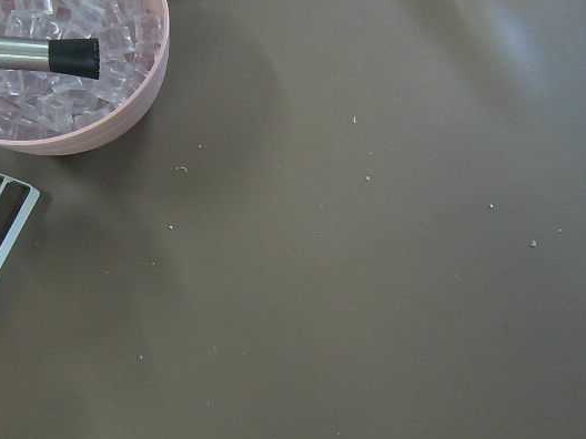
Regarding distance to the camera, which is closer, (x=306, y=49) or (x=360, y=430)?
(x=360, y=430)

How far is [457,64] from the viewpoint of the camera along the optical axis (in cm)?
49.8

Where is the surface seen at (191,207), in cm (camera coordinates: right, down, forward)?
(-8.9, -1.0, 45.3)

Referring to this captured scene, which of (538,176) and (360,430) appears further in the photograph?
(538,176)

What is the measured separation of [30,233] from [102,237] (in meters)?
0.062

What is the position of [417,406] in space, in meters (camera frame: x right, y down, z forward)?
(0.100, 0.150, 0.416)

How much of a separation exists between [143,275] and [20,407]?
0.446ft

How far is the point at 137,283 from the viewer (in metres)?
0.435

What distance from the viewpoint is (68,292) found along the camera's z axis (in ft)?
1.415

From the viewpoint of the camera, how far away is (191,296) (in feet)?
1.422

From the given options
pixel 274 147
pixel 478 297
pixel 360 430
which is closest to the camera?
pixel 360 430

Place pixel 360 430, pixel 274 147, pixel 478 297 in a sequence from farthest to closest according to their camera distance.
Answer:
pixel 274 147 → pixel 478 297 → pixel 360 430

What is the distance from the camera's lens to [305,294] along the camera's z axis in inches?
17.19

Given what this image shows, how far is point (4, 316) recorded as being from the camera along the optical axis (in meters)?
0.424

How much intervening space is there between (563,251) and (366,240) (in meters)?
0.174

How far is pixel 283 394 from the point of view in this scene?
0.416 metres

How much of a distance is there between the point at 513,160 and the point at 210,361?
323 millimetres

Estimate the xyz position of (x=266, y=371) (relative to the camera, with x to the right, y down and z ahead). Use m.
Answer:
(-0.021, 0.123, 0.420)

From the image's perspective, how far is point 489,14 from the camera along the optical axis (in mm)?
515

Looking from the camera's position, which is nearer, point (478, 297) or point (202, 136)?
point (478, 297)

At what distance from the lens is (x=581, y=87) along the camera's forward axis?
496 millimetres

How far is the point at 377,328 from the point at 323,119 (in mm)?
195

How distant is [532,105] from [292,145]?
23.3 centimetres
